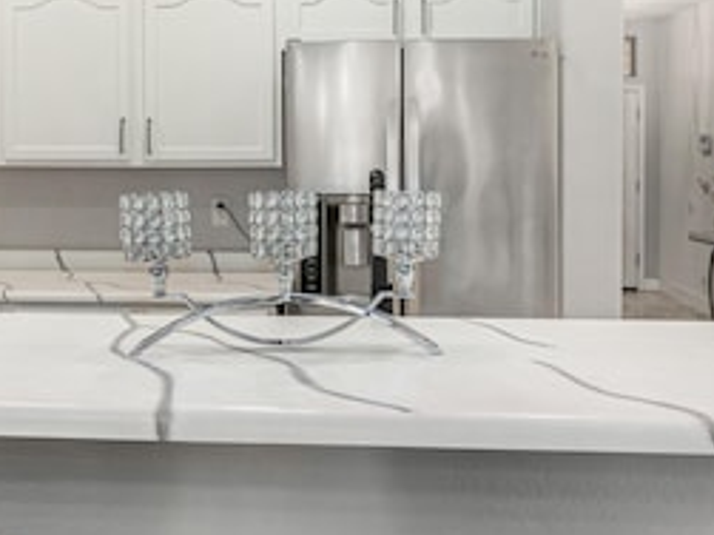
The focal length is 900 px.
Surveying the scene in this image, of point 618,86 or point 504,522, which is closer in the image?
point 504,522

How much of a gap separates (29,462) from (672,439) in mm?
850

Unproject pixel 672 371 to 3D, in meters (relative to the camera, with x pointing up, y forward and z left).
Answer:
(-0.14, 1.34, -0.43)

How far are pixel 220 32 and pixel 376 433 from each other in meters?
2.57

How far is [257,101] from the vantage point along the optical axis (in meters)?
3.36

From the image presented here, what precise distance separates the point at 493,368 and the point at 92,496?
0.60 meters

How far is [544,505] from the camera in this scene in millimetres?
1305

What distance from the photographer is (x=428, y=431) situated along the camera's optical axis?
106 cm

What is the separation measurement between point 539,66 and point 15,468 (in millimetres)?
2214

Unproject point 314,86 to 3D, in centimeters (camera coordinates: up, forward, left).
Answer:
(60, 297, 15)

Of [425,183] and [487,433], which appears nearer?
[487,433]

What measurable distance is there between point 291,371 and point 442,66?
1888 millimetres

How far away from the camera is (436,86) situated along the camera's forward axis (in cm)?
295

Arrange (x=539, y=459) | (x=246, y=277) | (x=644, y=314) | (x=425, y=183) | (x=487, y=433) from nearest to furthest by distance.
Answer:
(x=487, y=433), (x=539, y=459), (x=425, y=183), (x=246, y=277), (x=644, y=314)

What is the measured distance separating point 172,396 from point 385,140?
1957 millimetres

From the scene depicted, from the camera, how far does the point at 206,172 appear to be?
367 centimetres

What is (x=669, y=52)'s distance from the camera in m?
8.15

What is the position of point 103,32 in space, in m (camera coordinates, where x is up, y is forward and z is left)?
(0.90, 3.32, 0.97)

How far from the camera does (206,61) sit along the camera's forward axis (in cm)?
334

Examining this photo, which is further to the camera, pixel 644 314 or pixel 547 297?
pixel 644 314

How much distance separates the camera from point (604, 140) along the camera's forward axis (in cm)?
310

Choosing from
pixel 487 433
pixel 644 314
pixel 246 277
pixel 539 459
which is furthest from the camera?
pixel 644 314

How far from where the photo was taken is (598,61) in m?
3.07
